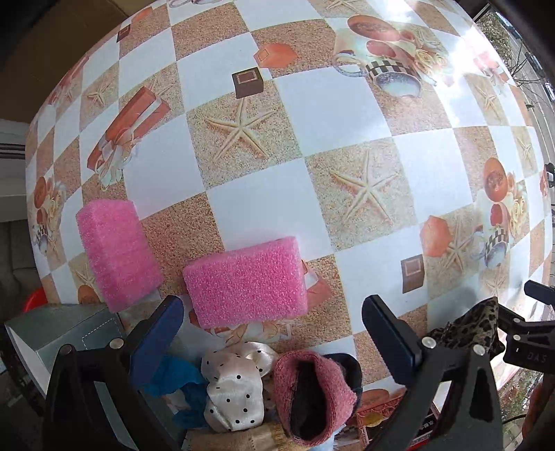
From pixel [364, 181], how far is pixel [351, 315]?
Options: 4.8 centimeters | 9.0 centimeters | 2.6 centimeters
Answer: 9.0 centimeters
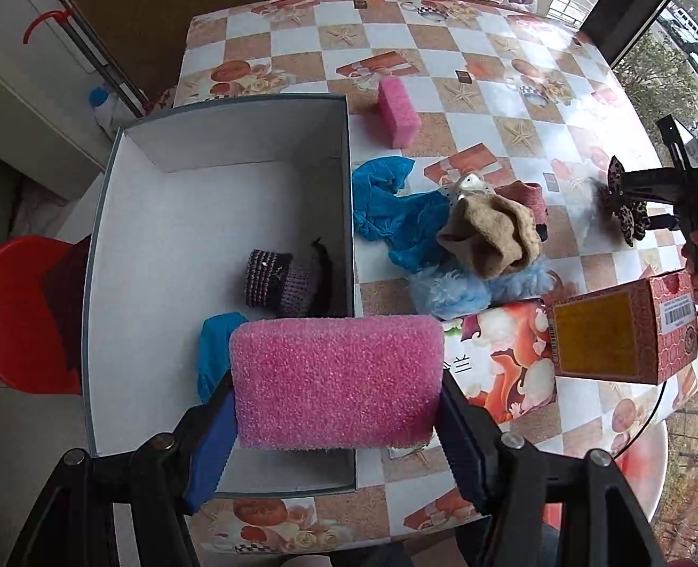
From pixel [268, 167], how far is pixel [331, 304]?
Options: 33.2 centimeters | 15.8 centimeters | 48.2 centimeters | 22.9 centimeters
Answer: 15.8 centimeters
